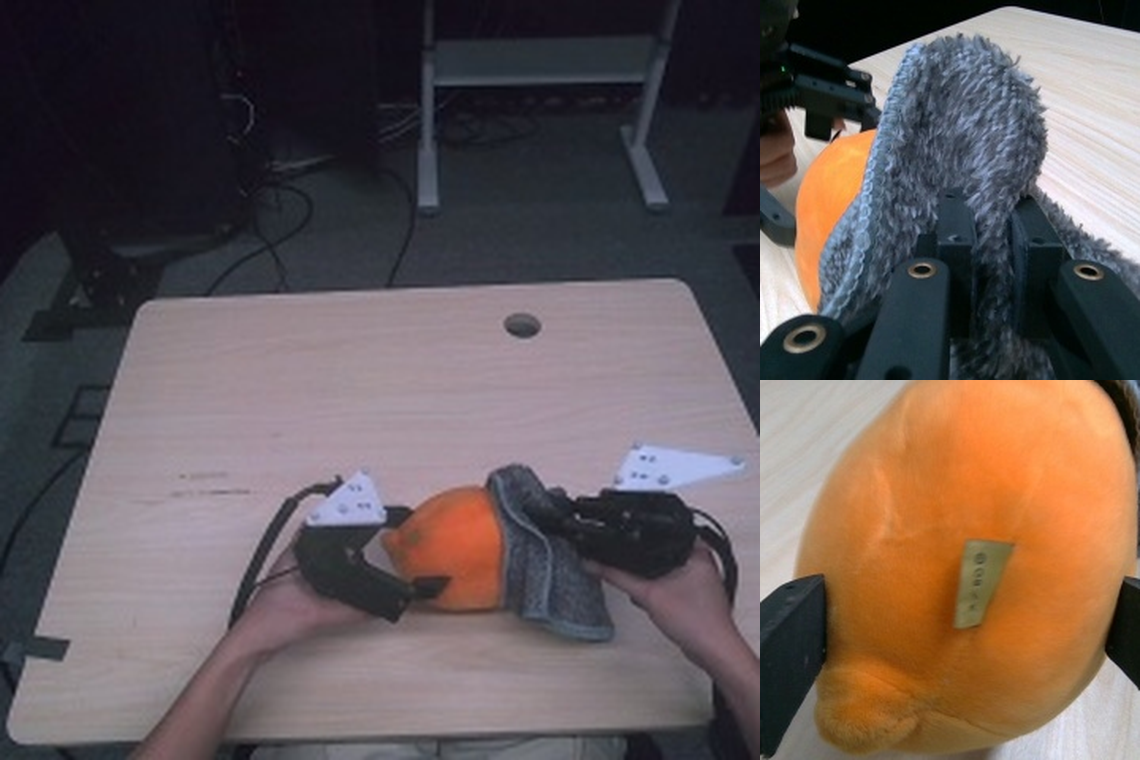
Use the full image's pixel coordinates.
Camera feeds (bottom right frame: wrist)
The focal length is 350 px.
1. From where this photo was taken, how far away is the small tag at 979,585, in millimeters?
75 mm
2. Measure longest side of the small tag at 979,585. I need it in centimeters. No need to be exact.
2 cm
